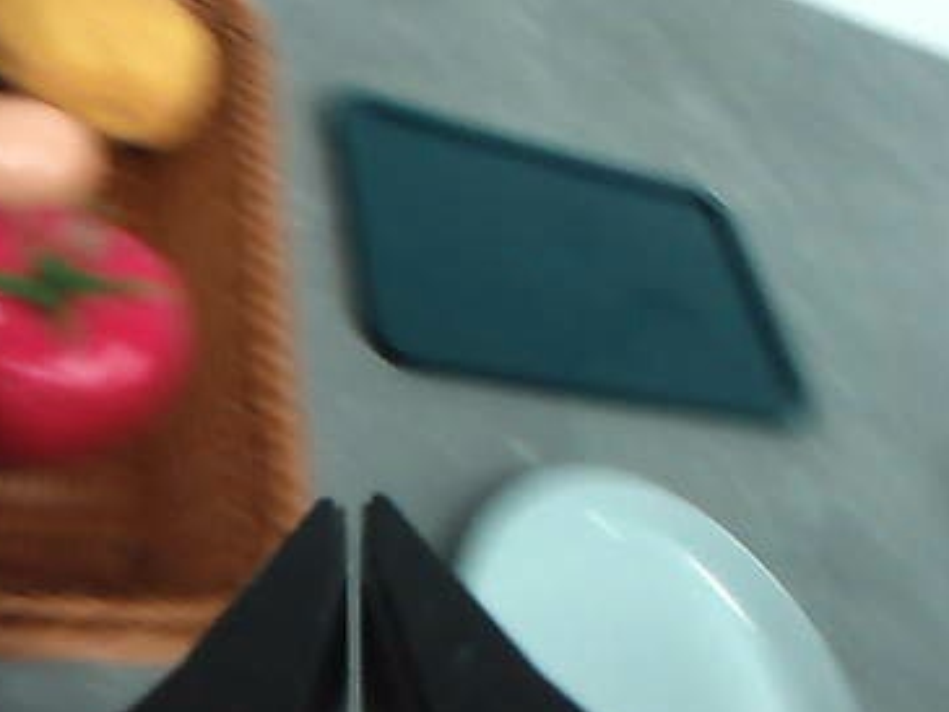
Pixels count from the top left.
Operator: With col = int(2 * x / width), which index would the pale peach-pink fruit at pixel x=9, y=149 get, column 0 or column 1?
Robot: Column 0.
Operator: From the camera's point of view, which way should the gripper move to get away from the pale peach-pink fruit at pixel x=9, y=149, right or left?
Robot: Right.
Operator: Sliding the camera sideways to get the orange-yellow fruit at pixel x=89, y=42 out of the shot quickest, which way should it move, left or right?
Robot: Right.
